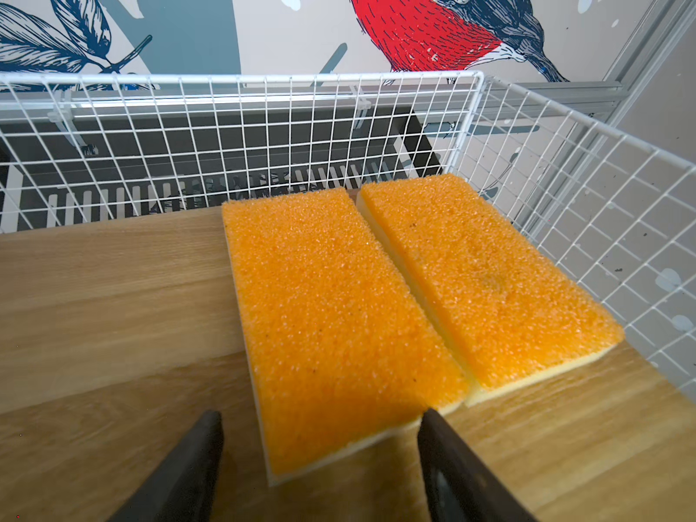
tool tip to the orange rectangular sponge @ (x=350, y=359) along axis: 1.3 centimeters
sideways move to the orange rectangular sponge @ (x=350, y=359): right by 1.2 centimeters
Image-frame vertical shift to point the jaws at the orange rectangular sponge @ (x=350, y=359): up
